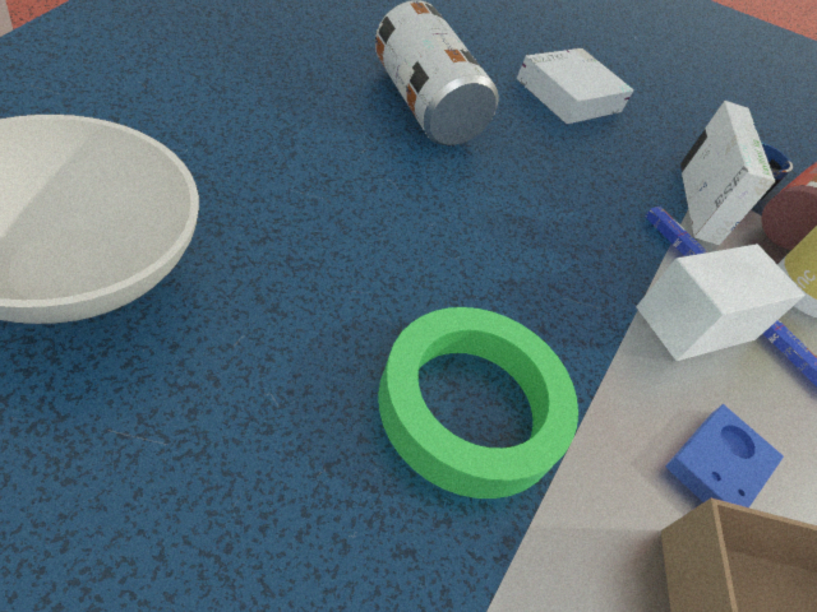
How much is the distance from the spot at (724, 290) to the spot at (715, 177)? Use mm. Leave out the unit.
160

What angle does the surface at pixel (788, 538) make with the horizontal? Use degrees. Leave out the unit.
90

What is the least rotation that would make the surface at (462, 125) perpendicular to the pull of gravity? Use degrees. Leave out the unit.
90

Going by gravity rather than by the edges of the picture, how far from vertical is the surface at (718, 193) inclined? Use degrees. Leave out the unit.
0

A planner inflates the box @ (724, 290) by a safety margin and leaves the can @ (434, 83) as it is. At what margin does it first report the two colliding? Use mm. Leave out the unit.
192

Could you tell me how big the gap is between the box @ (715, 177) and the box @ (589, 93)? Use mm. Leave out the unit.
85

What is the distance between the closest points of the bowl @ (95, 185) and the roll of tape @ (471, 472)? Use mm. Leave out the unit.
121

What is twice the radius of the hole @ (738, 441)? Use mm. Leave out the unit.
22

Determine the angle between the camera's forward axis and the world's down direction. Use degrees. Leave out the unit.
42

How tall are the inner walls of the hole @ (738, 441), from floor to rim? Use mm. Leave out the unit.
6

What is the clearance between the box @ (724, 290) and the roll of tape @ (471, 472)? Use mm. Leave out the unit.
105

